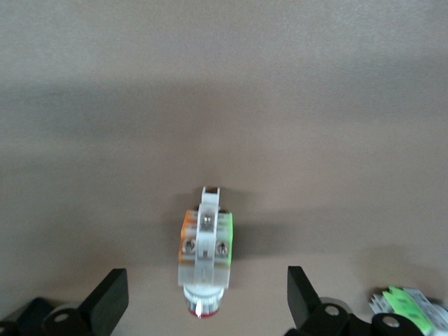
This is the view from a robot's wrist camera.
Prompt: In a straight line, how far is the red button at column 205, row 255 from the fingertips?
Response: Around 0.022 m.

